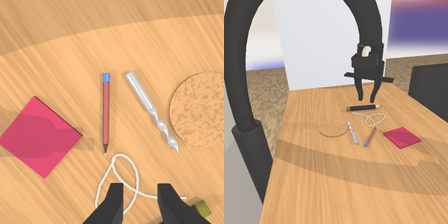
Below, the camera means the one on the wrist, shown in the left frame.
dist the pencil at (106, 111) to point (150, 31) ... 0.107 metres
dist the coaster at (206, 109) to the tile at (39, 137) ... 0.207 metres
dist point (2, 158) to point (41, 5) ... 0.191 metres
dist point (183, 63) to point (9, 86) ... 0.211 metres
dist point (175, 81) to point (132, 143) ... 0.092 metres
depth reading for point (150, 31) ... 0.199 metres
